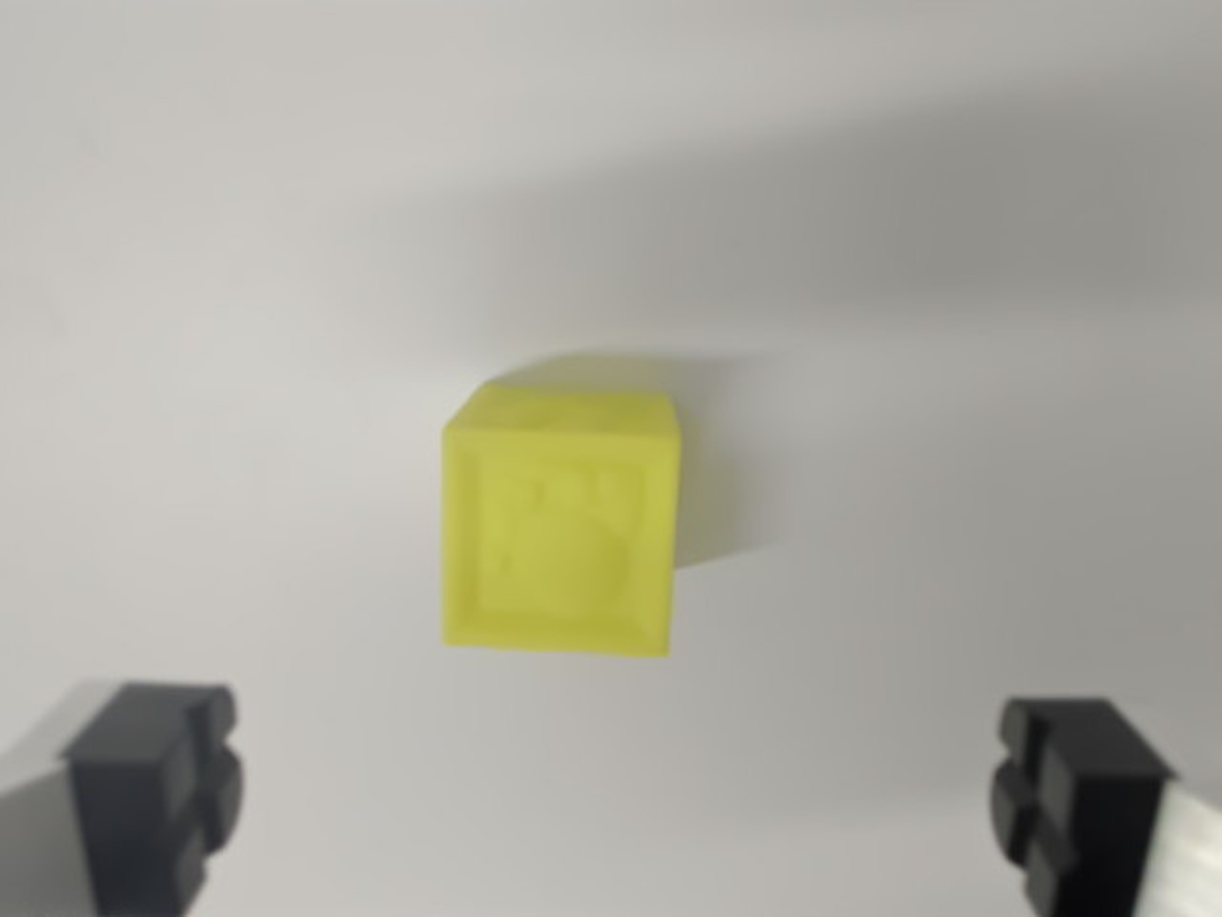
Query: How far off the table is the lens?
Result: It's 261 mm up.
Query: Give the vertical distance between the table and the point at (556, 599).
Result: Its height is 46 mm.
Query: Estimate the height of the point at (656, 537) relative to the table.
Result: It's 47 mm up.
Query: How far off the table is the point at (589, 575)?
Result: Its height is 46 mm.
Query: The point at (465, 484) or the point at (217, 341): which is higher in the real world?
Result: It's the point at (465, 484).
